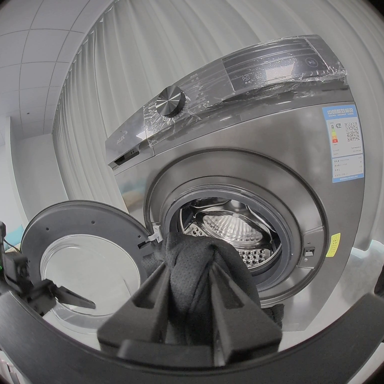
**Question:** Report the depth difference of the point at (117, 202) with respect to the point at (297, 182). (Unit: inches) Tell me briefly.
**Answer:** The range offset of the point at (117, 202) beyond the point at (297, 182) is 40.9 inches.

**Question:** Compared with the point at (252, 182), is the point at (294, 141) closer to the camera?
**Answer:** Yes.

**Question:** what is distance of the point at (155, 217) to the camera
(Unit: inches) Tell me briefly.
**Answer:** From the lens, the point at (155, 217) is about 14.2 inches away.

